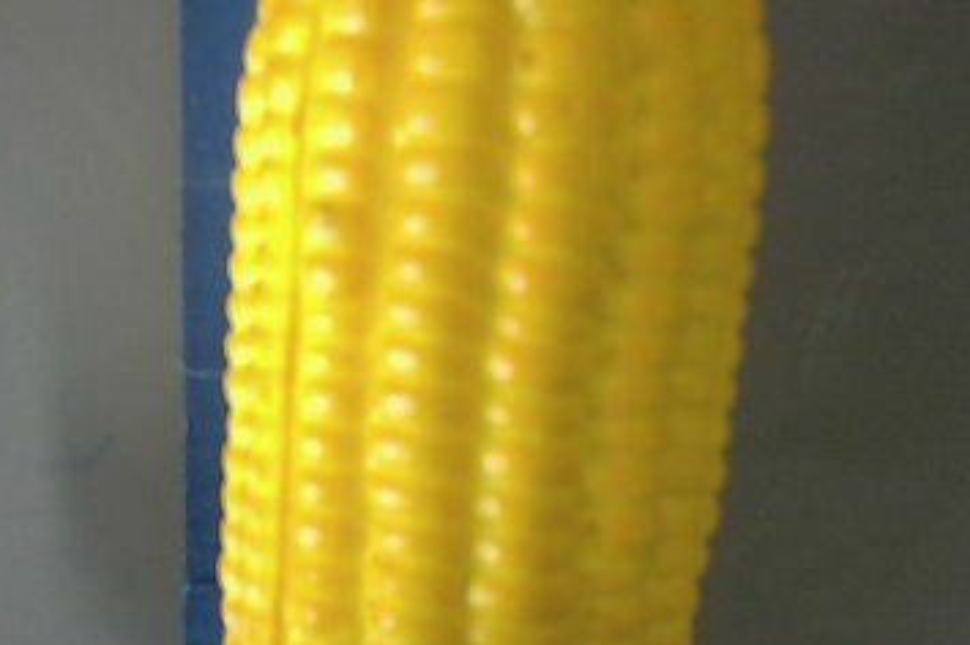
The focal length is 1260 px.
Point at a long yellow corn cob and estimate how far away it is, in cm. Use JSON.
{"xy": [501, 97], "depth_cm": 10.2}
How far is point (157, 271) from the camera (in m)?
0.17
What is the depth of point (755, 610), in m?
0.17
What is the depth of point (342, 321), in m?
0.11
